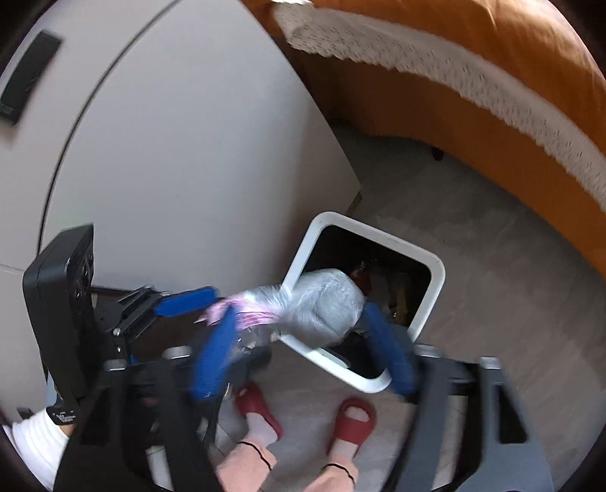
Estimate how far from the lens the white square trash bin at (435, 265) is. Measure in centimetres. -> 26 cm
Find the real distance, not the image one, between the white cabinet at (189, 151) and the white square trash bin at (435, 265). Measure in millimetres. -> 314 mm
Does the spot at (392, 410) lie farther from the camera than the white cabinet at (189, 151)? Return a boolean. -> true
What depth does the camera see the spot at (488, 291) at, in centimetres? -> 44 cm
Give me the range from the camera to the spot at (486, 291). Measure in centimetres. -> 44 cm
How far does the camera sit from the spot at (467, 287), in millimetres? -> 469 mm
